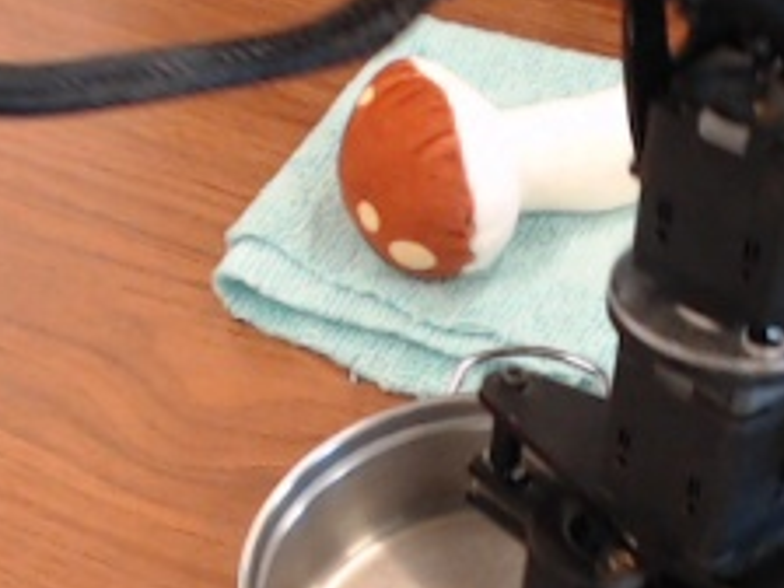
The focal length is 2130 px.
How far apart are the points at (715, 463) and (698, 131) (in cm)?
5.5
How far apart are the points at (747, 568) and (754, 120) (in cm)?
8.0
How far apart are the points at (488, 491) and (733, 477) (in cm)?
7.4
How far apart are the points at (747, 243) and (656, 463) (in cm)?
4.8
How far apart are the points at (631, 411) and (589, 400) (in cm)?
3.8
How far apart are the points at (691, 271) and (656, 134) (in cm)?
2.2
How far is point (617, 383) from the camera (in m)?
0.347
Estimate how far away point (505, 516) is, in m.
0.396
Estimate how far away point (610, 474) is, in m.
0.357
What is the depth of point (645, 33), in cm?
31.6
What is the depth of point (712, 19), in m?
0.330
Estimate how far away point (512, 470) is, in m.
0.394
